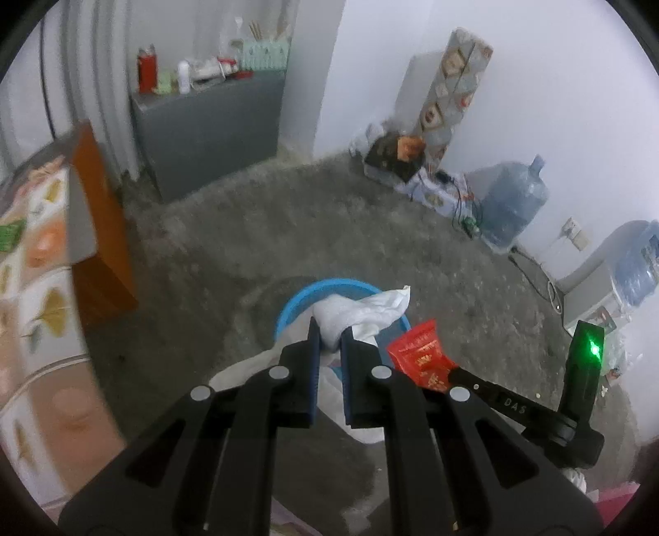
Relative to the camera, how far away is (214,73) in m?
0.64

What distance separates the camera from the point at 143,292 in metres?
0.60

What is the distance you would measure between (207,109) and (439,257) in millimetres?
1000

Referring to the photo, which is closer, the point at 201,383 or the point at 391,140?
the point at 201,383

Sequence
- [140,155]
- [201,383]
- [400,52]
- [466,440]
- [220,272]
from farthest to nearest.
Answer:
[400,52] > [140,155] > [220,272] > [201,383] > [466,440]

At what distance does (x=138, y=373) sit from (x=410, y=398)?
70.9cm

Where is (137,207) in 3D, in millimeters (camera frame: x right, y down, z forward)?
(-771, -221, 775)

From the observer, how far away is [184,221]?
0.78 m

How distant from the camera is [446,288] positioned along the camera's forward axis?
2.726 feet

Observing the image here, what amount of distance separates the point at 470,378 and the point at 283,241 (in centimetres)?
70.4

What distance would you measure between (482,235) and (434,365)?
1.04m

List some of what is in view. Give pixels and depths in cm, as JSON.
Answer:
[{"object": "crumpled white tissue", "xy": [362, 311], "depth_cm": 12.2}]

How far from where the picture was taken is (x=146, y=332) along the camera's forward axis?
1.768 feet

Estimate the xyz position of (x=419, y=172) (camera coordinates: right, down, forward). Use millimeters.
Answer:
(406, -409, 1056)

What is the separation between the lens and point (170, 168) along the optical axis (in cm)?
71.4

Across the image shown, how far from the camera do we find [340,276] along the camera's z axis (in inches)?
30.58

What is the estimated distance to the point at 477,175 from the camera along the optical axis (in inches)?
43.10

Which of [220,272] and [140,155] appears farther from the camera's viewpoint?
[140,155]
